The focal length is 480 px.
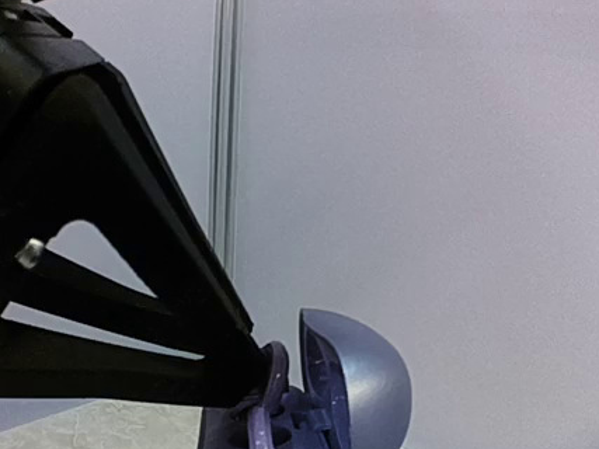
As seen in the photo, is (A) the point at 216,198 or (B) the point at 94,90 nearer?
(B) the point at 94,90

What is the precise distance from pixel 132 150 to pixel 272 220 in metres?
0.61

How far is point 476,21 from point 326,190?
281 mm

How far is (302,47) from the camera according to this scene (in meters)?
0.61

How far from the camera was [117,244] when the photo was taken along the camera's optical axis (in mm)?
75

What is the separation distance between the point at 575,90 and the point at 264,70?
16.54 inches

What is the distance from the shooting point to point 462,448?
505 mm

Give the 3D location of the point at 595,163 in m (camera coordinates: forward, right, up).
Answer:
(0.383, 0.273, 0.061)

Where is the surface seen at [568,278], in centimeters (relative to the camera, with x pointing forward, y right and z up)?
(41.2, 26.1, -4.7)

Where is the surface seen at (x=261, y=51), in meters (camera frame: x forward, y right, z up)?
(0.660, -0.051, 0.250)

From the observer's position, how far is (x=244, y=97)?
69.4cm

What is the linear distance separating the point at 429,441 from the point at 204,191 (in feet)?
1.59

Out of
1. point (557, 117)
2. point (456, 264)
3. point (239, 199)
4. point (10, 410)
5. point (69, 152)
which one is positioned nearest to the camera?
point (69, 152)

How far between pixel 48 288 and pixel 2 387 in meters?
0.03

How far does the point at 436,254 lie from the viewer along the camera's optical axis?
1.682 ft

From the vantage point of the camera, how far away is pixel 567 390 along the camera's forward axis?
41.5 cm

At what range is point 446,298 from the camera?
20.09 inches

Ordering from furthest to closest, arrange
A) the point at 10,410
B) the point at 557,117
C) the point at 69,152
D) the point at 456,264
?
the point at 10,410 → the point at 456,264 → the point at 557,117 → the point at 69,152

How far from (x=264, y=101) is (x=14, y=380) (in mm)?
626

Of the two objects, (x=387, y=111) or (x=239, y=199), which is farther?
(x=239, y=199)

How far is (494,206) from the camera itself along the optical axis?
0.46 m

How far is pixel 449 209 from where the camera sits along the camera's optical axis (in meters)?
0.50

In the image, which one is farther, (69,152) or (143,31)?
(143,31)
